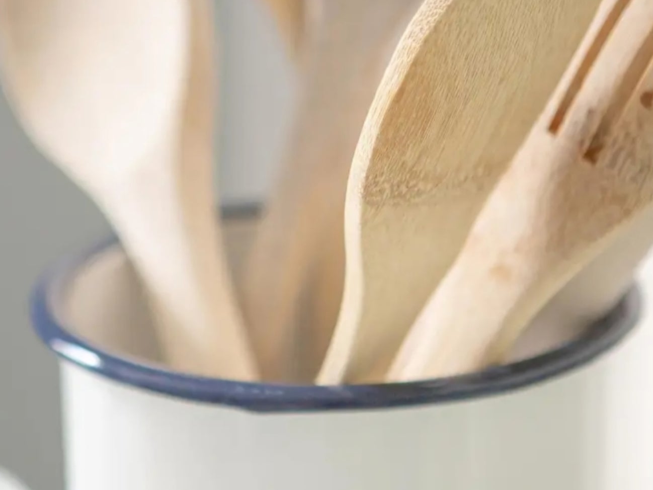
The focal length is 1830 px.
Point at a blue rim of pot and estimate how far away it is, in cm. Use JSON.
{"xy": [311, 394], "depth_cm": 38.6}
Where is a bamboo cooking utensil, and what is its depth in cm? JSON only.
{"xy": [459, 114], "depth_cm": 35.0}
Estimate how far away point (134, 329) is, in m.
0.49
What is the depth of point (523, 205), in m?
0.39
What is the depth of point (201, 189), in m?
0.45
